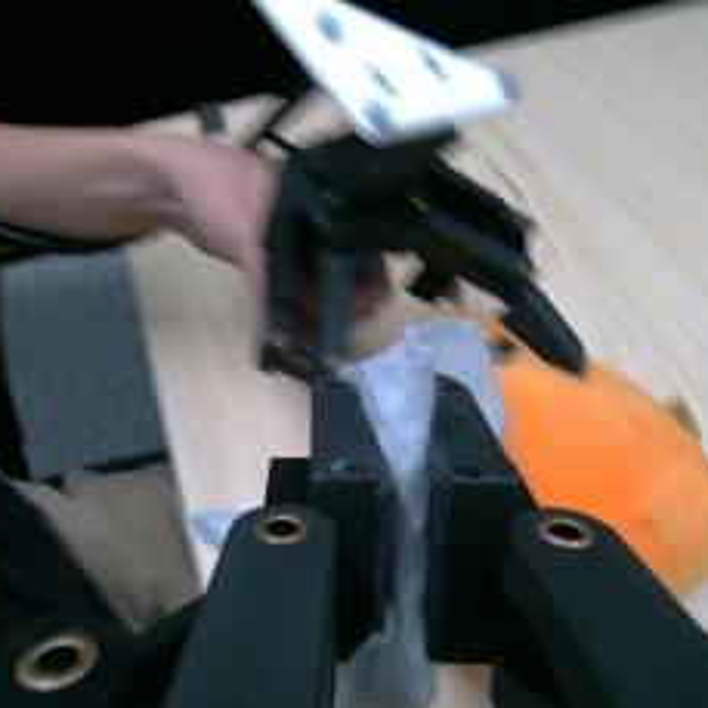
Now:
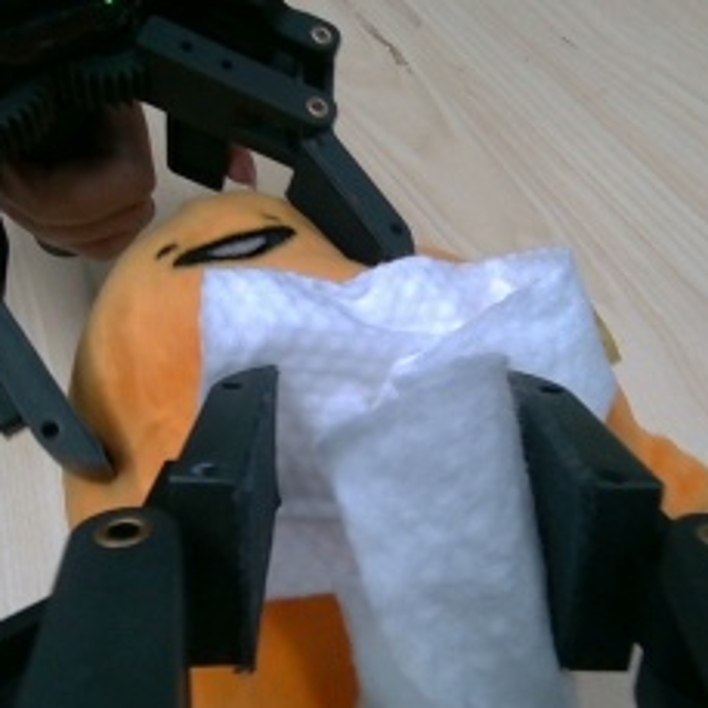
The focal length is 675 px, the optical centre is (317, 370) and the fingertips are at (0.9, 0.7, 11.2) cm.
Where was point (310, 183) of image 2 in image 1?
[521, 314]
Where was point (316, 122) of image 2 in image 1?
[522, 275]
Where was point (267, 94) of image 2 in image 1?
[500, 260]
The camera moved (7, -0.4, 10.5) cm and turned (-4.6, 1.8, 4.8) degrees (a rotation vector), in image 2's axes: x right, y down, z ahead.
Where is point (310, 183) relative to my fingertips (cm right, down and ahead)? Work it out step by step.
Same point in image 1: (521, 314)
Lens distortion: small
Without the rotation = (521, 314) rotated by (4.6, -1.8, -4.8) degrees = (493, 244)
Disparity in x = 493 - 310 = 183 px
Pixels from centre = 493 - 317 = 176 px
Depth = (focal length * move right - pixels from centre * move ahead) / disparity = (675 * 7 - 176 * 10.5) / 183 = (4725 - 1848) / 183 = 2877 / 183 = 15.7 cm
Right of the camera = (x - centre x) * depth / focal length = (310 - 317) * 15.7 / 675 = -0.2 cm
Down from the camera = (y - centre y) * depth / focal length = (183 - 370) * 15.7 / 675 = -4.3 cm
Offset = (right, down, depth) - fingertips = (-0.2, -4.3, 15.7) - (0.9, 0.7, 11.2) = (-1.1, -5.0, 4.5) cm
Would closing now pinch that exact spot? no
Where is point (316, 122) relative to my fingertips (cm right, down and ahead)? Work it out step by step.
Same point in image 1: (522, 275)
Lens distortion: small
Without the rotation = (522, 275) rotated by (4.6, -1.8, -4.8) degrees = (491, 204)
Disparity in x = 491 - 316 = 175 px
Pixels from centre = 491 - 317 = 174 px
Depth = (focal length * move right - pixels from centre * move ahead) / disparity = (675 * 7 - 174 * 10.5) / 175 = (4725 - 1827) / 175 = 2898 / 175 = 16.6 cm
Right of the camera = (x - centre x) * depth / focal length = (316 - 317) * 16.6 / 675 = 0.0 cm
Down from the camera = (y - centre y) * depth / focal length = (122 - 370) * 16.6 / 675 = -6.1 cm
Offset = (right, down, depth) - fingertips = (0.0, -6.1, 16.6) - (0.9, 0.7, 11.2) = (-0.9, -6.8, 5.4) cm
Would closing now pinch that exact spot? no
